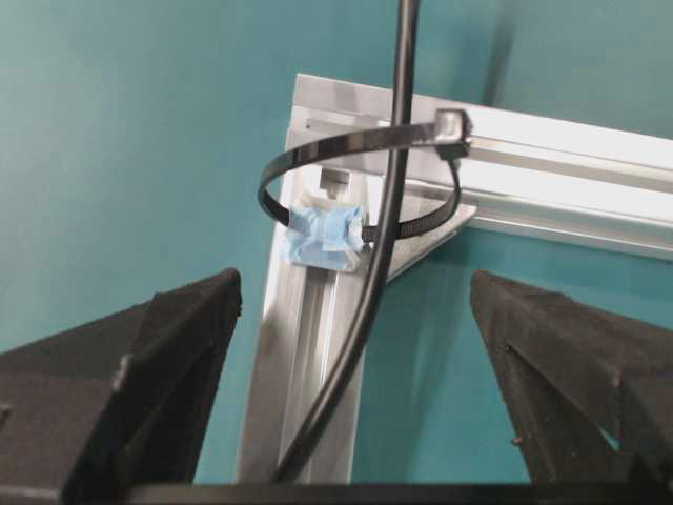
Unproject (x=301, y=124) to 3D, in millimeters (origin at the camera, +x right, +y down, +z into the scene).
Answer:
(-9, -42, 210)

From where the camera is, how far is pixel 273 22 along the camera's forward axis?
24.2 centimetres

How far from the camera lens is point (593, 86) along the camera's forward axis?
24.8cm

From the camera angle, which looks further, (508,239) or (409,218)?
(508,239)

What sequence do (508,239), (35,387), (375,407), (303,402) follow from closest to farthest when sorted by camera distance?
(35,387), (303,402), (375,407), (508,239)

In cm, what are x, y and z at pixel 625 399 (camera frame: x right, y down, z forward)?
(3.6, 1.7, 8.4)

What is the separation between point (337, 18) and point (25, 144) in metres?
0.115

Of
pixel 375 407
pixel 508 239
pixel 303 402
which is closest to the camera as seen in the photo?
pixel 303 402

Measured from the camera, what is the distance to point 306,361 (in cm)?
18.9

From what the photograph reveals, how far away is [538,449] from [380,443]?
83mm

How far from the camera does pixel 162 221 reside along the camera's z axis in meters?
0.215

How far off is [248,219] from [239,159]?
21 millimetres

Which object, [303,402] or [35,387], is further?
[303,402]

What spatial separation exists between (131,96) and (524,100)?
0.446 ft

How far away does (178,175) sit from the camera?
0.221 meters

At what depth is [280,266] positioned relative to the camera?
0.190m

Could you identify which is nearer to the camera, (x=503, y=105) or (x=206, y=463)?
(x=206, y=463)

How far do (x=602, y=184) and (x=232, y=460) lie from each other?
0.137 metres

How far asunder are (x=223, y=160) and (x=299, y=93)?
0.034 metres

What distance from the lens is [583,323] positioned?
10.8cm

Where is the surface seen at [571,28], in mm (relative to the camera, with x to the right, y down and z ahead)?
(89, -87, 255)

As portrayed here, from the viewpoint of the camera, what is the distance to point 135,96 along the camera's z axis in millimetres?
227

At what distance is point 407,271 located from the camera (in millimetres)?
219
